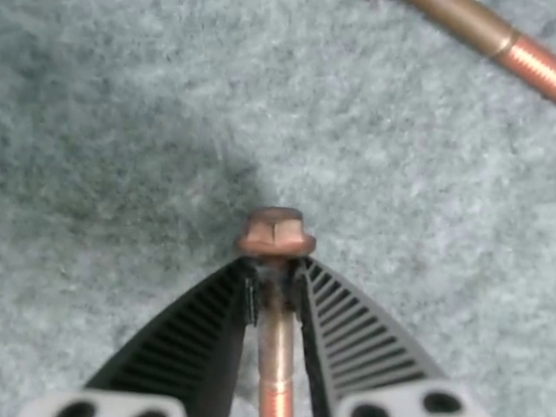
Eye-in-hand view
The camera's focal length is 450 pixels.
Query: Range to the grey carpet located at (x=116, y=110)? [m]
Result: 0.138 m
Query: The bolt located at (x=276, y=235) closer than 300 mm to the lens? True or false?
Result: true
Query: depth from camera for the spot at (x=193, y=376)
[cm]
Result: 8.5 cm
